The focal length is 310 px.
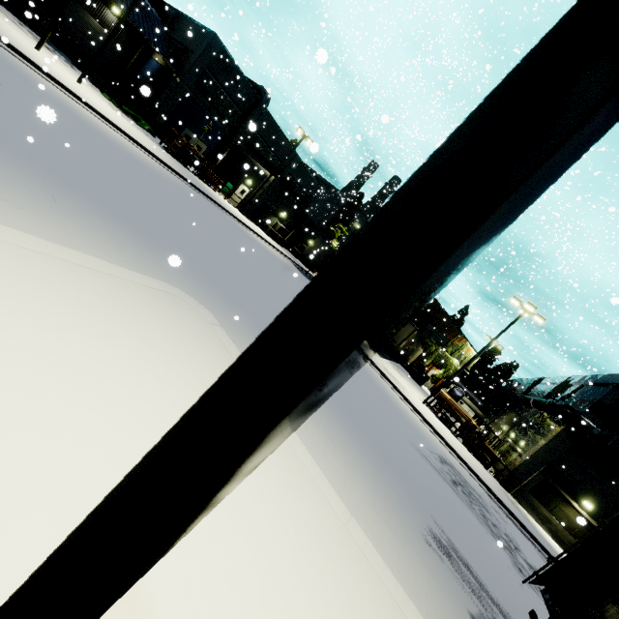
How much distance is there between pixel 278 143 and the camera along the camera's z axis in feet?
126

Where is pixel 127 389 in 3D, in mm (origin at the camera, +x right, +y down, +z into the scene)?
(-2062, 902, 3500)

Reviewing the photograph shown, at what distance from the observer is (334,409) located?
8.84 m

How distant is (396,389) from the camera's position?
19500 mm

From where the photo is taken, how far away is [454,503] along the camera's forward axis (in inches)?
415

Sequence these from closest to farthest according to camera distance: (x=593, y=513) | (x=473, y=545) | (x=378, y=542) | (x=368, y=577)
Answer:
1. (x=368, y=577)
2. (x=378, y=542)
3. (x=473, y=545)
4. (x=593, y=513)

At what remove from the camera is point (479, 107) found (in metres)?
0.60

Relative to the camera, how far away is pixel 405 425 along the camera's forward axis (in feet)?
46.9

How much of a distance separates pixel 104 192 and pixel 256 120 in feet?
99.4

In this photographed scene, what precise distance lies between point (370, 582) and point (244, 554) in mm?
2127

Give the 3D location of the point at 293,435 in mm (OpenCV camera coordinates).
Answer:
(-277, 2192, 5375)

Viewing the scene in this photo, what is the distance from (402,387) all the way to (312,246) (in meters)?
18.7

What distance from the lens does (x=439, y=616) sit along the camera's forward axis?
5.09 meters

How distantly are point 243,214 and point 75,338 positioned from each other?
3048cm

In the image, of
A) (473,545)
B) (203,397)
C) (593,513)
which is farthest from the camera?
(593,513)

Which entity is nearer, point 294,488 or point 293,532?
point 293,532

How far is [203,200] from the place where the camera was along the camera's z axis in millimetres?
21141

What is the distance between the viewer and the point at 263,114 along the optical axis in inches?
1355

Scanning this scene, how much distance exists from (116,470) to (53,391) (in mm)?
942

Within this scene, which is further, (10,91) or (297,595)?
(10,91)

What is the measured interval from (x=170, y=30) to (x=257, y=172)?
15.5 metres

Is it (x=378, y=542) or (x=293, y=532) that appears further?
(x=378, y=542)

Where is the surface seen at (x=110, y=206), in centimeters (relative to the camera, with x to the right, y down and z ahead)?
(-518, -269, 807)
